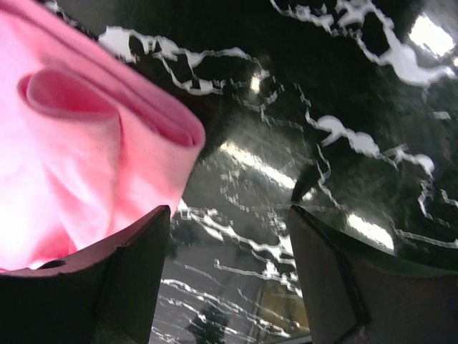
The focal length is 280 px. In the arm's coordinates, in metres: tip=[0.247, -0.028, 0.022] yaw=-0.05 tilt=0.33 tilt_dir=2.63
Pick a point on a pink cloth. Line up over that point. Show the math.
Pink cloth: pixel (101, 148)
Where the gripper would land: (236, 192)
Gap right in the picture ≈ -0.056 m
Gap up in the picture ≈ 0.038 m
Picture right, in the arm's axes = (cos(yaw), sin(yaw)) = (cos(-0.05), sin(-0.05)) = (0.999, -0.050)
Picture up, in the arm's axes = (-sin(yaw), cos(yaw)) = (0.050, 0.999)
Move = gap right · picture right + gap up · picture up = -0.056 · (0.999, -0.050) + 0.038 · (0.050, 0.999) = (-0.054, 0.041) m
New position = tip + move = (0.247, -0.028) + (-0.054, 0.041) = (0.193, 0.013) m
Distance to move = √((-0.054)² + 0.041²) = 0.068 m
Lined up to begin with (within 0.02 m)? 0.068 ≥ 0.02, so no
